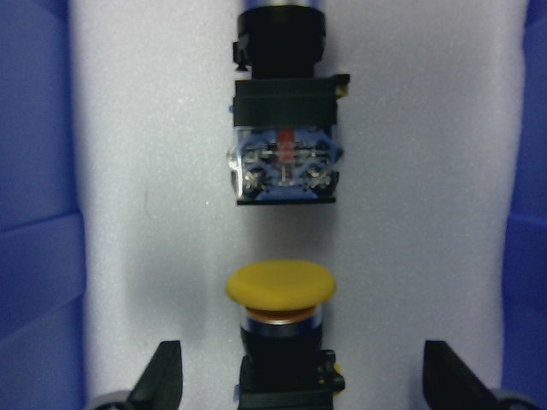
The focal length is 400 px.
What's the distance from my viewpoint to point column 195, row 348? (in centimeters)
~18.2 cm

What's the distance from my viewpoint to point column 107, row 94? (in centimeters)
~16.8 cm

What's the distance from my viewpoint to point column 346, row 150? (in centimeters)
~16.9 cm

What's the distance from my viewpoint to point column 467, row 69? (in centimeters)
~16.7 cm

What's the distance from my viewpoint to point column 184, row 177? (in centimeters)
~17.0 cm

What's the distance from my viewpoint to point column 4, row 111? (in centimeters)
~13.3 cm

